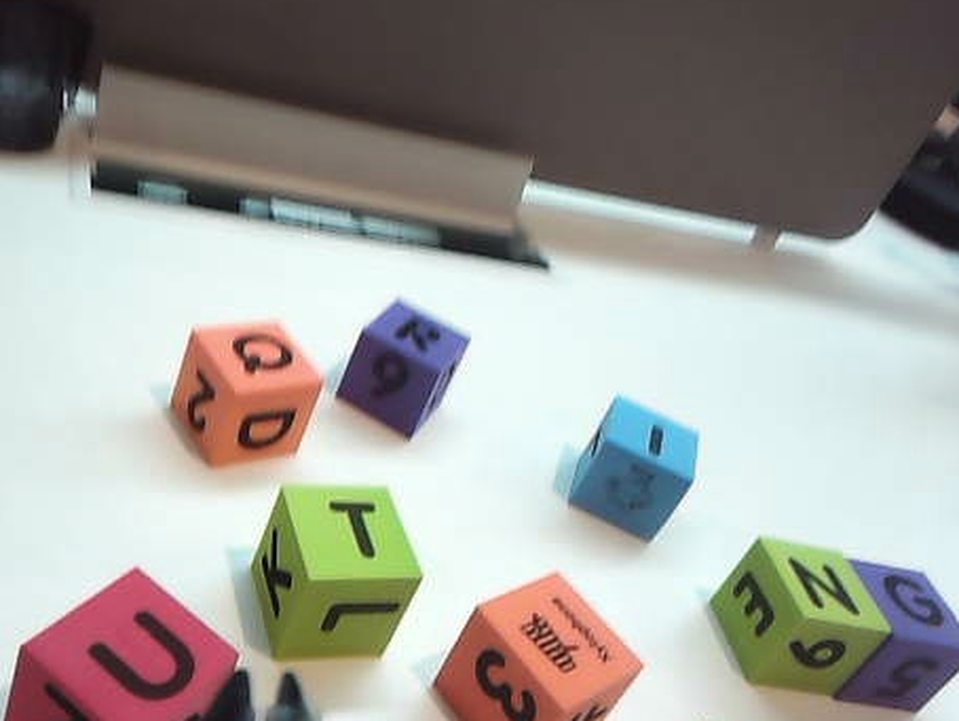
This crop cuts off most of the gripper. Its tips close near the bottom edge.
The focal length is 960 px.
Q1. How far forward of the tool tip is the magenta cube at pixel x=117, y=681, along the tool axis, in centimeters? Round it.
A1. 14 cm or so.

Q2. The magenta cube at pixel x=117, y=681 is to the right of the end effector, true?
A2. nope

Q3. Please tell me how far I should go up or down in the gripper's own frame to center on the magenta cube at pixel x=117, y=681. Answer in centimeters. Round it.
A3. Move 16 cm down.

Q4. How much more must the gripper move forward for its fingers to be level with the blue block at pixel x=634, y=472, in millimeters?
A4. Close to 346 mm.

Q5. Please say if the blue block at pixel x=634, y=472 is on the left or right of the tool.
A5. I'm going with right.

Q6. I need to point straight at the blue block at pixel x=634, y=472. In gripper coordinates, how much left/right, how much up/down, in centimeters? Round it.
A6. It's 16 cm right and 24 cm down in the gripper's frame.

